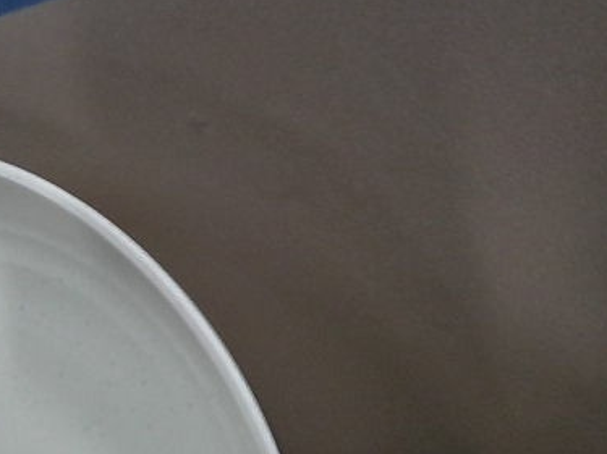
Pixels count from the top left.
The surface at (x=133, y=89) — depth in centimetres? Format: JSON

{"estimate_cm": 17.1}

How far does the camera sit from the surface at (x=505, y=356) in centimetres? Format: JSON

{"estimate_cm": 15.5}

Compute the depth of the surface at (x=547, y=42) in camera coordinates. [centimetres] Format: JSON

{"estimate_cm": 14.5}

